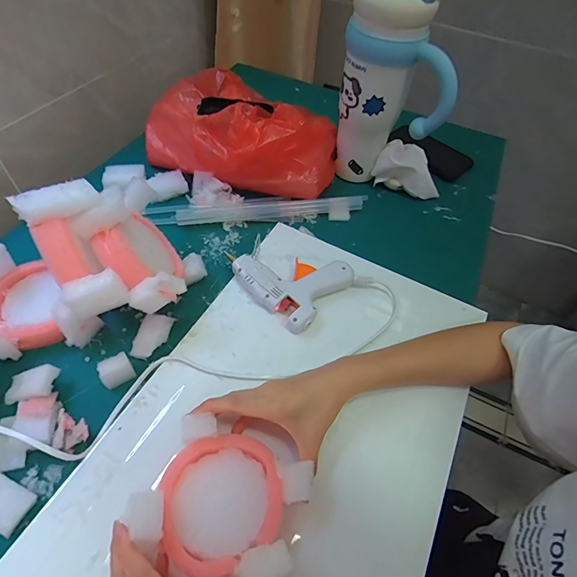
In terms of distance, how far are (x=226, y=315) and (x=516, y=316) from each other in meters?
1.33

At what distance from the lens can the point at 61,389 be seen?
372 mm

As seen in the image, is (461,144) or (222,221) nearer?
(222,221)

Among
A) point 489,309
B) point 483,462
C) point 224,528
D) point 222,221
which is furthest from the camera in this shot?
point 489,309

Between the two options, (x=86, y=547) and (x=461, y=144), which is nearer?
(x=86, y=547)

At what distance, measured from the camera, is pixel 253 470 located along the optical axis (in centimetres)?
31.2

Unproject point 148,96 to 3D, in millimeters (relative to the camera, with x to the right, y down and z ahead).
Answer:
(-293, -400, 773)

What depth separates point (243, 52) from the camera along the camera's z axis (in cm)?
88.6

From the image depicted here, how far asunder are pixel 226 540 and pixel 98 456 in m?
0.14

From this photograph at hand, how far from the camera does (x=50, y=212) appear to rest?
33.1cm

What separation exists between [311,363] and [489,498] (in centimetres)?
91.5

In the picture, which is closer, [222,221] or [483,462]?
[222,221]

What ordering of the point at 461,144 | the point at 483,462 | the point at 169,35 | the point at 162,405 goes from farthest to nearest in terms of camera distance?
the point at 483,462
the point at 169,35
the point at 461,144
the point at 162,405

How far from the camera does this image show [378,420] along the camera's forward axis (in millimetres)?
368

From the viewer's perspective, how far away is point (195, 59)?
0.85m

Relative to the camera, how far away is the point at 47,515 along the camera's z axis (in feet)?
0.99

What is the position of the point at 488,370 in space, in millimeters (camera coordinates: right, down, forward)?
(200, 81, 369)

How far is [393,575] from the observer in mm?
298

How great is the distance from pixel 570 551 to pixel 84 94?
0.86 meters

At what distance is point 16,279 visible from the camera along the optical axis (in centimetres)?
41.4

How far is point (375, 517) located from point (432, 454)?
0.08 metres

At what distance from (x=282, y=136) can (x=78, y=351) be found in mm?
355

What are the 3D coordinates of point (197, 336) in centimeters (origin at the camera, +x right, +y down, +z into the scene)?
(-10.1, 5.3, 41.0)
